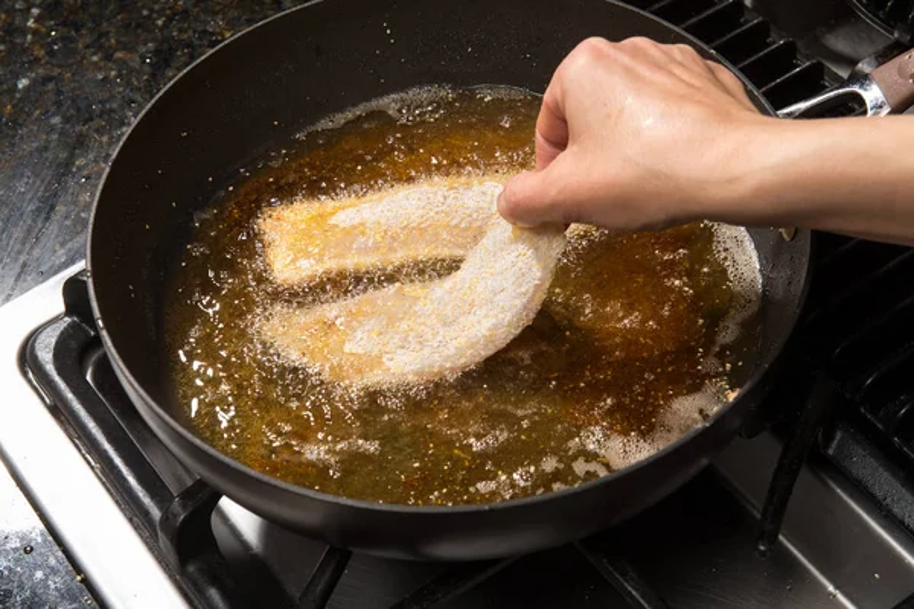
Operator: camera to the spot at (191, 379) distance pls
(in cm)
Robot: roughly 60.1 centimeters
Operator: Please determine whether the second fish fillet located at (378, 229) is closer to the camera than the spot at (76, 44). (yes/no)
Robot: yes
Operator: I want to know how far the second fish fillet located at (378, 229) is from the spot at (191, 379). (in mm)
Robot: roughly 103 millimeters
